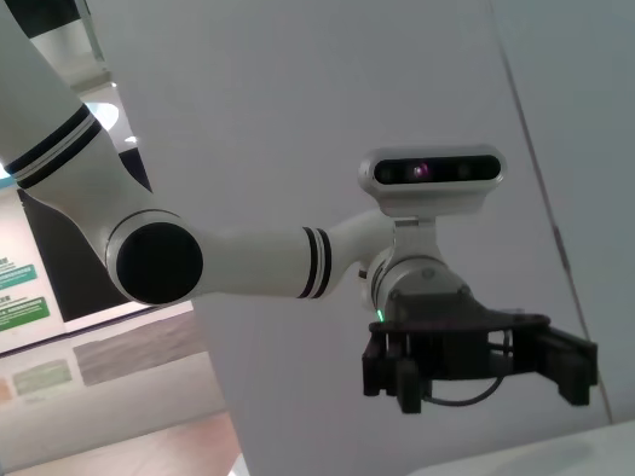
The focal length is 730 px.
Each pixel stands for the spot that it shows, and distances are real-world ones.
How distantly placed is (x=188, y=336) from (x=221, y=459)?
73.11 inches

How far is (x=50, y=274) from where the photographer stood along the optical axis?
16.506 ft

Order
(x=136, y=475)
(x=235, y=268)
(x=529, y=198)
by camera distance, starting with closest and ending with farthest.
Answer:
(x=235, y=268)
(x=529, y=198)
(x=136, y=475)

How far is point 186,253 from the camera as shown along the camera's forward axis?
50.6 centimetres

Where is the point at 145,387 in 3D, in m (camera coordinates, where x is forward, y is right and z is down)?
(4.366, -1.019, 0.887)

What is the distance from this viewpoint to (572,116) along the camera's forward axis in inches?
29.01

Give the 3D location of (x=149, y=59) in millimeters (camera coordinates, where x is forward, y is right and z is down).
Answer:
(790, -181, -193)

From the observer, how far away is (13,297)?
17.499ft

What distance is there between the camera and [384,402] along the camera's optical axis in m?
0.79

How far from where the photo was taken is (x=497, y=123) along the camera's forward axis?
2.453 ft

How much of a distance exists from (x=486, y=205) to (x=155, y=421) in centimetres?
352.0

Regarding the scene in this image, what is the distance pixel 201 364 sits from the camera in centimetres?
443.0

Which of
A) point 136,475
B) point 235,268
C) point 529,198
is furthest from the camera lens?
point 136,475

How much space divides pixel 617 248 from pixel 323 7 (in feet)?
1.27

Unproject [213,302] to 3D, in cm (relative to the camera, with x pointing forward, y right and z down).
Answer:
(80.6, -11.5, 7.1)

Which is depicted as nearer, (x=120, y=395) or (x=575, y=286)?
(x=575, y=286)

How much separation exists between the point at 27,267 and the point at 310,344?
489.6 centimetres

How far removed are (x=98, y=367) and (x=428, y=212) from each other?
182.63 inches

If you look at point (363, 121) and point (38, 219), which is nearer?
point (363, 121)

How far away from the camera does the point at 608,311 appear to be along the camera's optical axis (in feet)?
2.48

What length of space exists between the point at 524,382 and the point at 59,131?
53.1 cm

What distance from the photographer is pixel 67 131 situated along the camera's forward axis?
482 millimetres

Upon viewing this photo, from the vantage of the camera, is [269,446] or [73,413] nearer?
[269,446]
